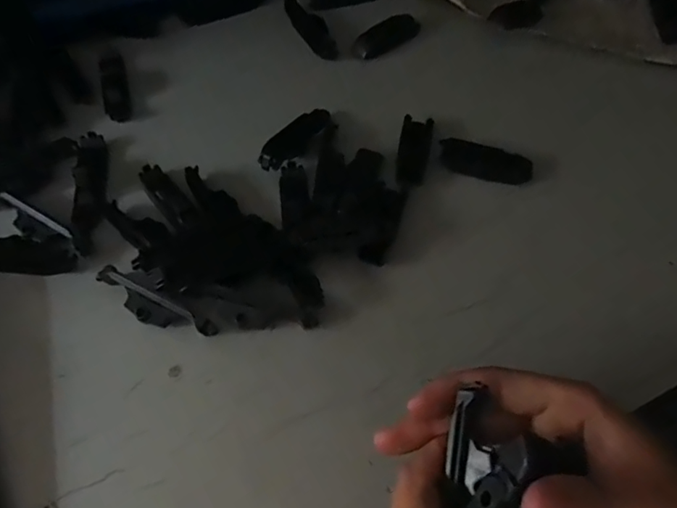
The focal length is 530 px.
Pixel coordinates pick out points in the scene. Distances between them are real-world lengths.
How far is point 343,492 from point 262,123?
26.4 centimetres

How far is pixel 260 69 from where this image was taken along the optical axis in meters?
0.434

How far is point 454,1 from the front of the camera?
0.469 meters

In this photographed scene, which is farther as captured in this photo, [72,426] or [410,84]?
[410,84]

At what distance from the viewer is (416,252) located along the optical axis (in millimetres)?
344

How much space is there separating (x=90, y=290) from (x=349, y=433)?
0.595 feet

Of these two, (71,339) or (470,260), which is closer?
(71,339)

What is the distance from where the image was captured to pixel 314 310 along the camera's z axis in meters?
0.313

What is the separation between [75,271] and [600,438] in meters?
0.305

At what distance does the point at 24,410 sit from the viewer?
0.940 feet

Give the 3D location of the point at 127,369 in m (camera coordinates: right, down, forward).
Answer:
(-0.123, 0.067, 0.306)

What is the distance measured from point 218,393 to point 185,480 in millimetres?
47

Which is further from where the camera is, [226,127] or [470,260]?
[226,127]

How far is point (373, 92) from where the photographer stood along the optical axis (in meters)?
0.422

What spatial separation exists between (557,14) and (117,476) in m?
0.505

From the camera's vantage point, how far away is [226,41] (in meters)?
0.453

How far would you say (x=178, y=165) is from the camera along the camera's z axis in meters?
0.379

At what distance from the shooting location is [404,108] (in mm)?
410

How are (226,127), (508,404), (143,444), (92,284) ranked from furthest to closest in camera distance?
(226,127) > (92,284) > (143,444) > (508,404)

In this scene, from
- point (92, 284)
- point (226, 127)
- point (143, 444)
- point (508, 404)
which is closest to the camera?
point (508, 404)

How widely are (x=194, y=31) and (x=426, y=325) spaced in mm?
329

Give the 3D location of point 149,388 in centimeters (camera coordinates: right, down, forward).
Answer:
(-10.8, 7.7, 30.1)

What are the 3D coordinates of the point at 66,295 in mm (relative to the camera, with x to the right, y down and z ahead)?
(-169, 26, 326)
